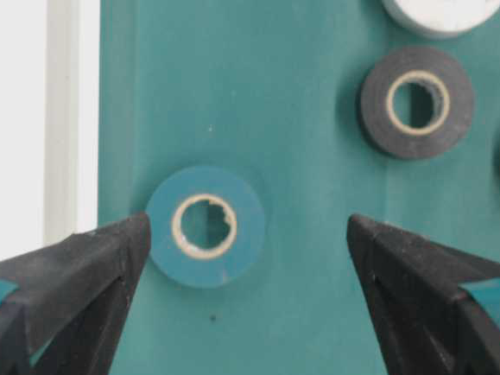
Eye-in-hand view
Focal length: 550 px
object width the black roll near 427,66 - 2.6 in
